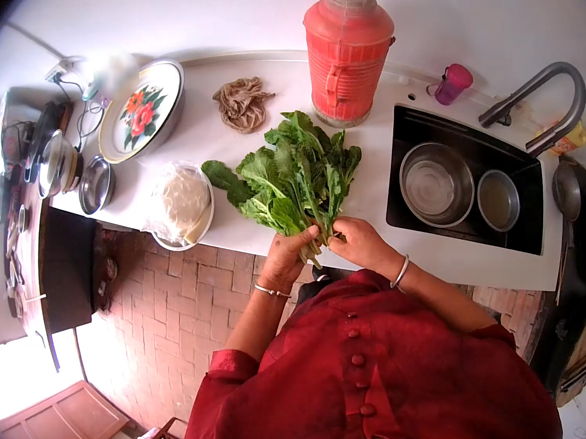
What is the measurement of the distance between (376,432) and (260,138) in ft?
2.07

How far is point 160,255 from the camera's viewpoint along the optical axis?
4.667ft

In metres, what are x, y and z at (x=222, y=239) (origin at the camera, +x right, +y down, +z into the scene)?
(-0.177, 0.047, 0.583)

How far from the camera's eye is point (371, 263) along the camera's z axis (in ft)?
1.17

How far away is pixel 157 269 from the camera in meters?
1.40

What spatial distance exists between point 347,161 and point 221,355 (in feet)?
1.55

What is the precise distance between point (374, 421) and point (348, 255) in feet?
0.86

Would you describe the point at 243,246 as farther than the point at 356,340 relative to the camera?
Yes

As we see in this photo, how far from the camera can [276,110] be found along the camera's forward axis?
2.011 ft

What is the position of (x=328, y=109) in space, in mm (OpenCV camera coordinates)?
(80, -262, 521)

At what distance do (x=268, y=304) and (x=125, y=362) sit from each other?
2.00 meters

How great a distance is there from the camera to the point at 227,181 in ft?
1.98

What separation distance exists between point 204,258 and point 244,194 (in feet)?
3.06

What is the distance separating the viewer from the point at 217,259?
1348 millimetres

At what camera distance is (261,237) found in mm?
584

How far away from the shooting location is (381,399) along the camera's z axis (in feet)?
0.49

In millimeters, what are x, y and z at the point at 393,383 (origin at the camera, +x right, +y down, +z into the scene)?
(89, 148, 167)

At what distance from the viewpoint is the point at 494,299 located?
0.89 m

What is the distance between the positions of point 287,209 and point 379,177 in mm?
282
